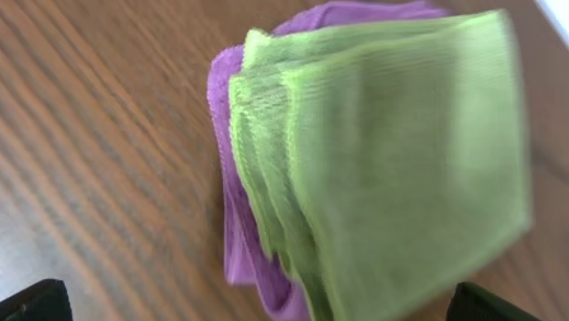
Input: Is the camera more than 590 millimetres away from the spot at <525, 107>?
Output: Nope.
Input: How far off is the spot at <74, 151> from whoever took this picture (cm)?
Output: 19.9 centimetres.
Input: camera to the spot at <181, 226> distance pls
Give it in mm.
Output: 212 millimetres.
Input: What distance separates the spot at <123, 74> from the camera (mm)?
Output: 210 millimetres.
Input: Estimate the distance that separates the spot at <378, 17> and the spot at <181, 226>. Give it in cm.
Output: 16.0 centimetres.
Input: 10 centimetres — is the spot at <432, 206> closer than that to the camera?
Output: Nope.
